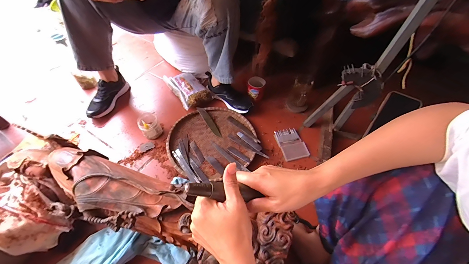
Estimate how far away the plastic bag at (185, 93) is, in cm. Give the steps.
Opposite edges: (163, 76), (212, 98)
Actual size ≈ 24.6 cm
Size in the image = √((212 − 163)² + (98 − 76)²) = 54 px
Focal length ≈ 220 px
Depth = focal length × actual size / size in the image = 220 × 24.6 / 54 = 100.2 cm
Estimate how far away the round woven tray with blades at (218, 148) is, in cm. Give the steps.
Opposite edges: (165, 142), (260, 142)
Actual size ≈ 36.7 cm
Size in the image = 260 − 165 = 95 px
Depth = focal length × actual size / size in the image = 220 × 36.7 / 95 = 85.0 cm
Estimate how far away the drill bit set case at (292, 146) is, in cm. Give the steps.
Opposite edges: (283, 129), (298, 159)
Actual size ≈ 13.0 cm
Size in the image = √((298 − 283)² + (159 − 129)²) = 34 px
Depth = focal length × actual size / size in the image = 220 × 13.0 / 34 = 84.1 cm
